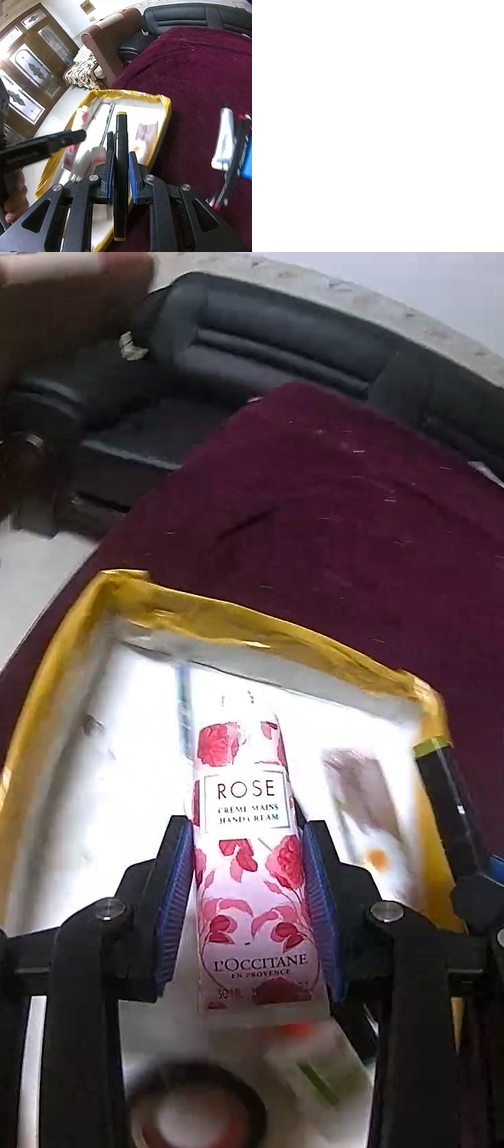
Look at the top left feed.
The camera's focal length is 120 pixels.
> how much deeper in the frame is the maroon tablecloth near [209, 78] than the silver tube near [222, 139]
A. 7.6 cm
B. 10.9 cm
A. 7.6 cm
> What's the distance to the sachet near [147, 129] from the camera position?
A. 43.6 cm
B. 92.3 cm
C. 20.6 cm
D. 9.8 cm
C. 20.6 cm
> Distance from camera: which is greater, point [47, 128] or point [133, 218]?
A. point [47, 128]
B. point [133, 218]
A. point [47, 128]
> From where this photo was taken, how far away is point [110, 177]?
A. 11.7 cm
B. 4.1 cm
C. 8.2 cm
D. 5.8 cm
C. 8.2 cm
> Measure how far the silver tube near [222, 139] and the sachet near [147, 129] are from each other.
A. 8.2 cm
B. 20.9 cm
C. 13.1 cm
C. 13.1 cm
